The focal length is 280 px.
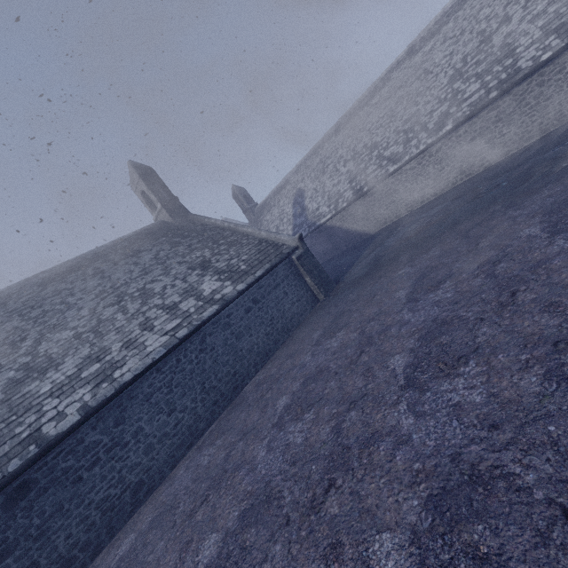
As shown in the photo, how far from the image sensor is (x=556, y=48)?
12.0m

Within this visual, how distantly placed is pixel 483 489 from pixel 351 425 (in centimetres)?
230

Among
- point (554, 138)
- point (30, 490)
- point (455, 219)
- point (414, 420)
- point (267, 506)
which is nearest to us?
point (414, 420)

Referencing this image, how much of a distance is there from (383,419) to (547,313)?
3.02 metres

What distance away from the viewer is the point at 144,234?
16.1 metres

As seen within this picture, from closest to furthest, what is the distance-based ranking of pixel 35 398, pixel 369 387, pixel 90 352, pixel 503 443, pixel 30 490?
pixel 503 443 < pixel 369 387 < pixel 30 490 < pixel 35 398 < pixel 90 352

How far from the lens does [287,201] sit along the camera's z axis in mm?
29016

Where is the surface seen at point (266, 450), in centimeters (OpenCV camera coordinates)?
(-37, 358, 612)

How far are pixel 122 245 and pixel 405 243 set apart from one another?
14.4 metres

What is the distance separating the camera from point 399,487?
3.56 m

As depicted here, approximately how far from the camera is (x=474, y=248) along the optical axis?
797 cm

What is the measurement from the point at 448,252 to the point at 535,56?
11598mm

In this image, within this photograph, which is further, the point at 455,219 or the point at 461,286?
the point at 455,219

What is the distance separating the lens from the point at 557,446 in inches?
113

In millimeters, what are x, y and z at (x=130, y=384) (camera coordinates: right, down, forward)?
(-4494, 2940, 8289)

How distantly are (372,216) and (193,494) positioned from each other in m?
19.1

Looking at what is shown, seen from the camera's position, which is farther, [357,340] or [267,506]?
[357,340]

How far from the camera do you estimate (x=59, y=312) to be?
10859mm

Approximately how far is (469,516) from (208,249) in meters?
13.5

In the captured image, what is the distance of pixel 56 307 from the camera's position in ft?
36.6

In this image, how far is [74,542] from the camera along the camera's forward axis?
22.1ft

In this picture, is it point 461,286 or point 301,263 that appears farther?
point 301,263

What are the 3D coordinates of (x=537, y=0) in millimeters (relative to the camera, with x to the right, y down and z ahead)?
(11745, -13143, 13164)
